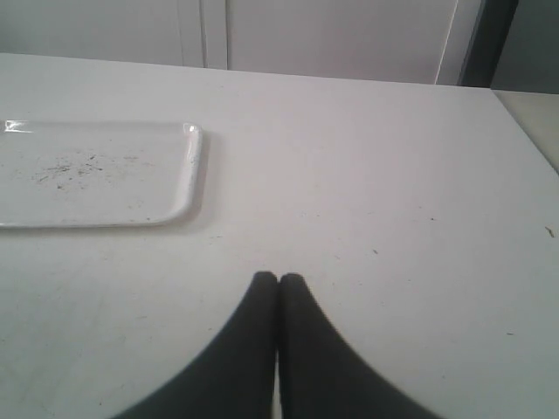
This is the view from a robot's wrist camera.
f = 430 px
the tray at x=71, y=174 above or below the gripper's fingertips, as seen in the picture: above
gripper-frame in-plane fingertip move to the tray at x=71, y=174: left by 20.9 centimeters / down by 6.8 centimeters
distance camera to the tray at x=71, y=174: 44.6 centimeters
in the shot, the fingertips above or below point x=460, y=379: above
